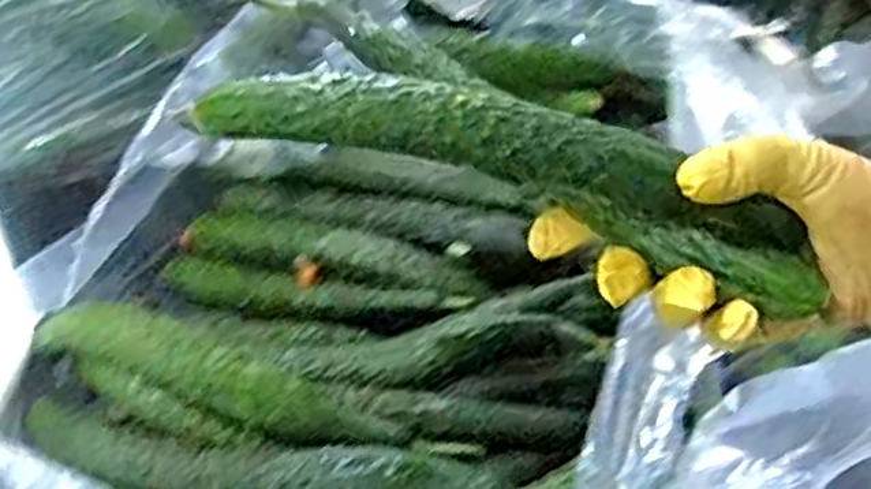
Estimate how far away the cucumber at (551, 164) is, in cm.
37.9
